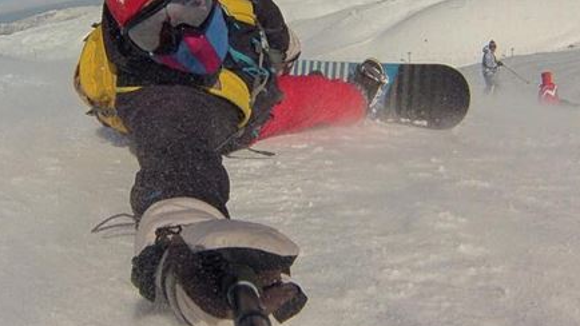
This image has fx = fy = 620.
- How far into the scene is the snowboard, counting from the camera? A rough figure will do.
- Looks like 9 feet.
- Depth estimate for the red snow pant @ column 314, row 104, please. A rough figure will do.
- Close to 8 feet.
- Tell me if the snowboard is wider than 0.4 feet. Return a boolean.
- true
